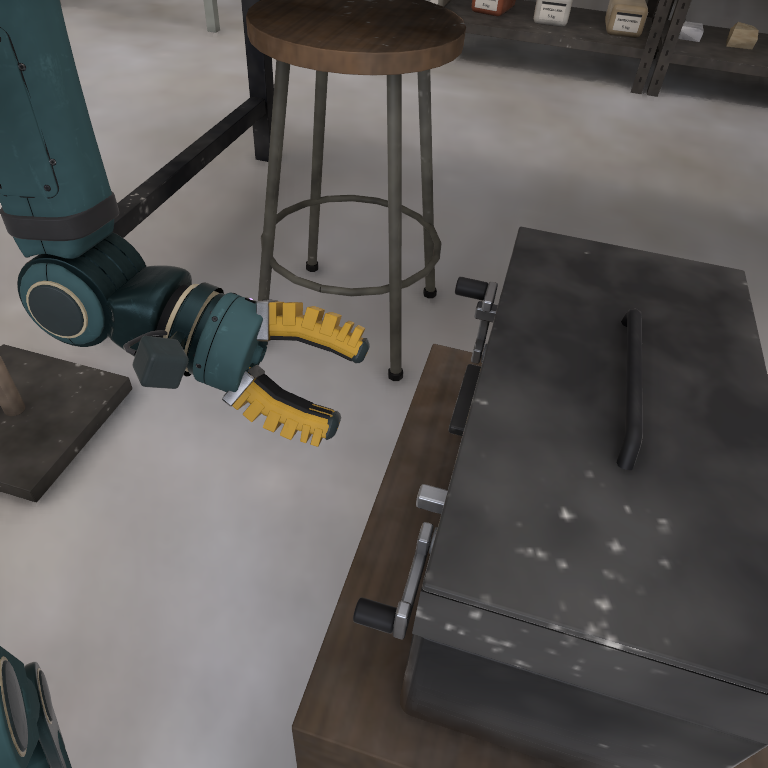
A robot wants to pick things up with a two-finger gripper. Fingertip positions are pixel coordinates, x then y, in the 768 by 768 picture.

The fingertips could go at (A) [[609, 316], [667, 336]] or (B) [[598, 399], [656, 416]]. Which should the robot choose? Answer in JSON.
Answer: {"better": "B", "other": "off_balance"}

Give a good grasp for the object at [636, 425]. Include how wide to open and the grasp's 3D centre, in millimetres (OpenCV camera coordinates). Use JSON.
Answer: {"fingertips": [[603, 380], [652, 391]], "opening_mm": 31, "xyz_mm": [158, 1, 406]}

